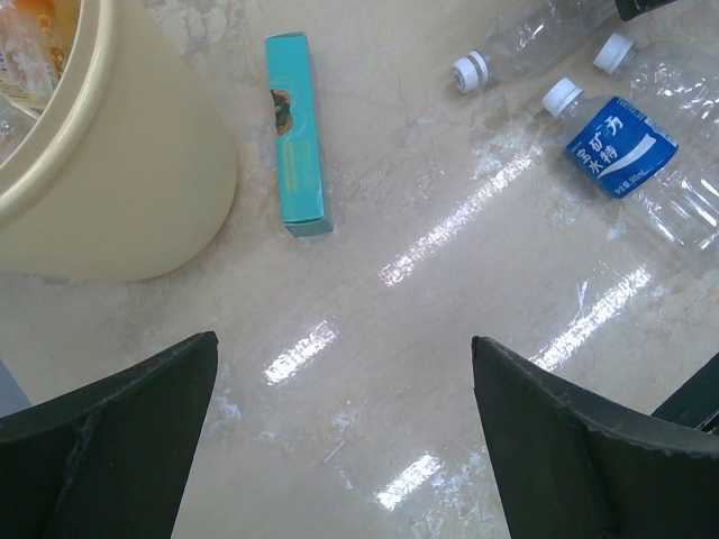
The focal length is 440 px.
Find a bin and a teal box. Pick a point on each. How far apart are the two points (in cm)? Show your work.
Bin: at (118, 185), depth ≈ 26.3 cm
Teal box: at (303, 201), depth ≈ 39.1 cm
Offset across the image ≈ 9.5 cm
Depth offset = 39.1 − 26.3 = 12.8 cm
Total distance = √(offset across the image² + depth offset²) = √(9.5² + 12.8²) = 15.9 cm
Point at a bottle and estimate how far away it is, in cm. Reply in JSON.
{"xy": [665, 184], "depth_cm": 40.3}
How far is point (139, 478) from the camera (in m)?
0.097
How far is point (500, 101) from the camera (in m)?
0.441
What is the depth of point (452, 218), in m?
0.429
